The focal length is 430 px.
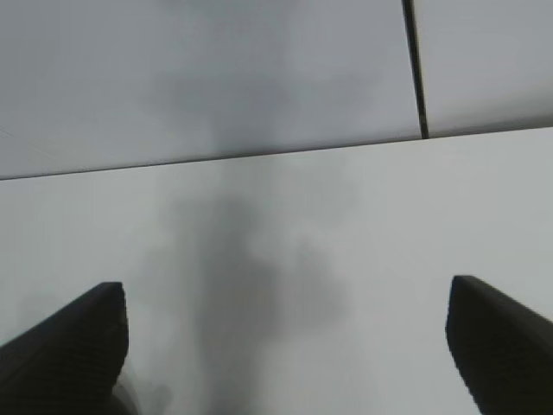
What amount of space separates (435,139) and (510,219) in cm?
9.3

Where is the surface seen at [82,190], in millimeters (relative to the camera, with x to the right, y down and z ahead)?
(-221, -2, 496)

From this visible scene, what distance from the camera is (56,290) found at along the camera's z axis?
1.478ft

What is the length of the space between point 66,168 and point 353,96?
357 mm

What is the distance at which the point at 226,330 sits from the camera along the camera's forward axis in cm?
38.2

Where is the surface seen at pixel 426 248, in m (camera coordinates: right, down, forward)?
(0.125, 0.047, 0.363)

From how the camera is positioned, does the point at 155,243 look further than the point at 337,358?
Yes

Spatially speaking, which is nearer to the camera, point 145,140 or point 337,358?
point 337,358

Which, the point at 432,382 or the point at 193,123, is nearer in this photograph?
the point at 432,382

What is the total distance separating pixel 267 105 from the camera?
0.385 meters

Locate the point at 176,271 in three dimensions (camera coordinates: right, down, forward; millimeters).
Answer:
(-97, 77, 419)

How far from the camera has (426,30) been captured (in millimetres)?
297

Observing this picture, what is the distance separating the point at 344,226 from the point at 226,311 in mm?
130

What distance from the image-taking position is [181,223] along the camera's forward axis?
0.440 metres

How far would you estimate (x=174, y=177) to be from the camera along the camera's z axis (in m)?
0.466

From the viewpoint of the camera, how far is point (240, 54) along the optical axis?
0.325m

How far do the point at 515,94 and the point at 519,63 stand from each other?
0.128 ft

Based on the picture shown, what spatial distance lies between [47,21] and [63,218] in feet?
0.813

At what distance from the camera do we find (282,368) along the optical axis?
1.168 feet

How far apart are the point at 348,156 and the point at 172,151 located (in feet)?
0.629

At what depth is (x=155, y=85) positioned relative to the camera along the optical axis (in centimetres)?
36.6
